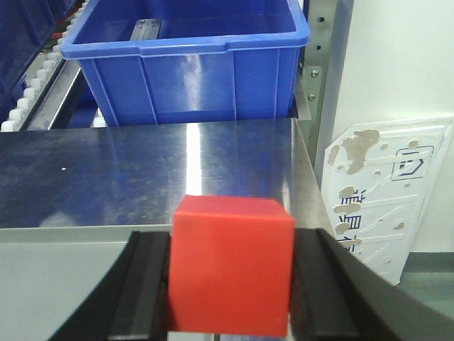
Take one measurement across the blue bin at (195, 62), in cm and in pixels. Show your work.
True size ≈ 31.6 cm
Edge pixels: (80, 62), (296, 62)
Apparent size = 296 - 80 = 216 px
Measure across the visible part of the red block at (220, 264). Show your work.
True size ≈ 3.2 cm
Edge pixels: (170, 261), (291, 269)
Apparent size = sqrt((291 - 170)^2 + (269 - 261)^2) = 121 px
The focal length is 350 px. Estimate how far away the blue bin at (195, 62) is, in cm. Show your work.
Depth = focal length * true size / apparent size = 350 * 31.6 / 216 = 51.2 cm
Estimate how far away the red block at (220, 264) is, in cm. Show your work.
Depth = focal length * true size / apparent size = 350 * 3.2 / 121 = 9.3 cm
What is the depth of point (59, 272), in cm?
36.2
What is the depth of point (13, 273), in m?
0.364
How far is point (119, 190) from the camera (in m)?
0.463
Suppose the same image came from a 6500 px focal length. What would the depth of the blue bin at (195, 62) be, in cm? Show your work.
Depth = focal length * true size / apparent size = 6500 * 31.6 / 216 = 950.9 cm
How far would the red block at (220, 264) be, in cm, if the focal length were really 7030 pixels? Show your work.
Depth = focal length * true size / apparent size = 7030 * 3.2 / 121 = 185.9 cm
